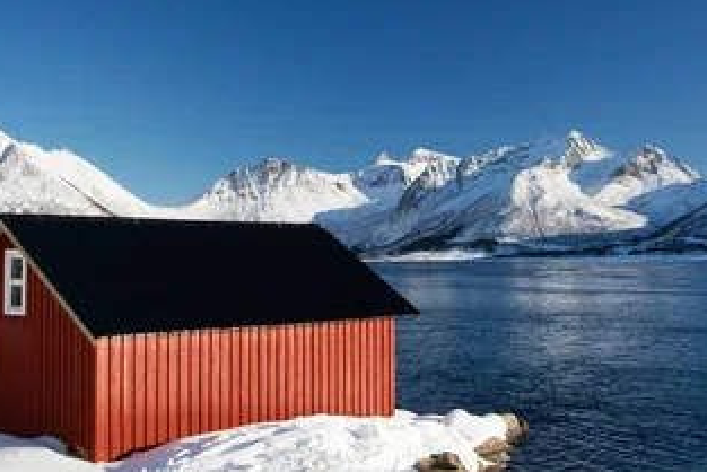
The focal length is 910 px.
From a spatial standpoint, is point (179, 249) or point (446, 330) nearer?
point (179, 249)

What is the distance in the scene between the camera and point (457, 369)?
46.9m

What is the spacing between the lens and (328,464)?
21.1 m

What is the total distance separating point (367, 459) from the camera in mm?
22269

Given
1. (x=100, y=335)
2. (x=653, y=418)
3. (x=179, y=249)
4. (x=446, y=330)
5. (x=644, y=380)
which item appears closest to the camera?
(x=100, y=335)

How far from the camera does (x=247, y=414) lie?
24.6 meters

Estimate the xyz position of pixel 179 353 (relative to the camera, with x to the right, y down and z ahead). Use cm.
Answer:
(-429, 289, 2318)

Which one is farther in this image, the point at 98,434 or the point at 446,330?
the point at 446,330

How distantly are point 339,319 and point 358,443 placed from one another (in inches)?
169

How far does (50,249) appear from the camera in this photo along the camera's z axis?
2369 cm

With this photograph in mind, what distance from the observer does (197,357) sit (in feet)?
77.2

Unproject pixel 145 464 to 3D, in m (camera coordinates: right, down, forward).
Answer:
(-4.63, 5.08, 21.22)

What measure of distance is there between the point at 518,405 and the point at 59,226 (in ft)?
66.2

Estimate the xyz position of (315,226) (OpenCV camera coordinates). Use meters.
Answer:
(-1.21, -0.31, 29.38)

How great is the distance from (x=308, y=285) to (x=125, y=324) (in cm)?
659

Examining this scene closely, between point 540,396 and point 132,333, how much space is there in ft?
71.6

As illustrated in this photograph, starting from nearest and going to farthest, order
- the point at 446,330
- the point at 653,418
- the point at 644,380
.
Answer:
the point at 653,418 → the point at 644,380 → the point at 446,330

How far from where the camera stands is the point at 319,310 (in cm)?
2641

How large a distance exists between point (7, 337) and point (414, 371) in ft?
81.5

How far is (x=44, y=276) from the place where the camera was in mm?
22619

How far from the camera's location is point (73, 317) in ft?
72.0

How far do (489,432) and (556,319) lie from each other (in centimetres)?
4852

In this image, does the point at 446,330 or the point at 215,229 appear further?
the point at 446,330
